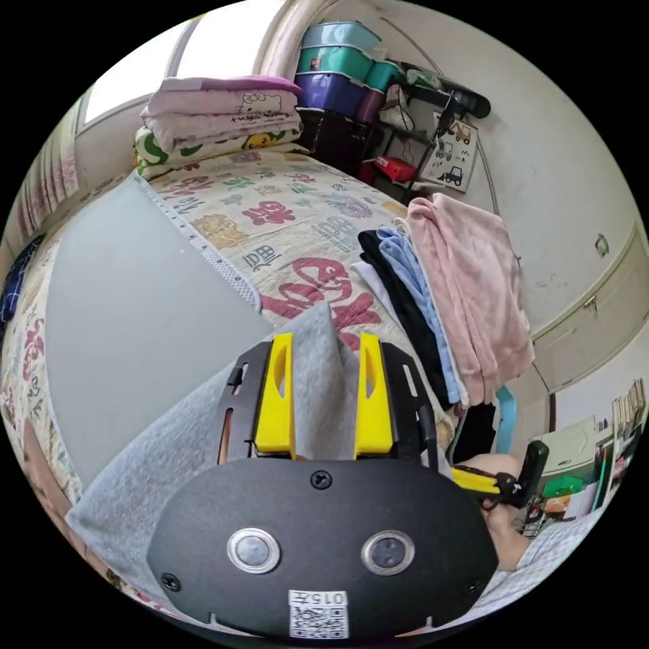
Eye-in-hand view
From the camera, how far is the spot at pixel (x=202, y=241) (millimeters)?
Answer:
About 382 millimeters from the camera.
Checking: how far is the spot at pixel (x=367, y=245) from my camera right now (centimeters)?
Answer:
Around 41.7 centimeters.
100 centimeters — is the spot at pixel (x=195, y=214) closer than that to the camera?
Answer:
yes
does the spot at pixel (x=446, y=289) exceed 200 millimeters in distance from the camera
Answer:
yes
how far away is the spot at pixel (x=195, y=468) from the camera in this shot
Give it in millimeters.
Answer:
It's roughly 167 millimeters from the lens.
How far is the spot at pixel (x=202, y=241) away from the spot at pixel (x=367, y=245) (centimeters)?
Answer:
About 40.7 centimeters apart.
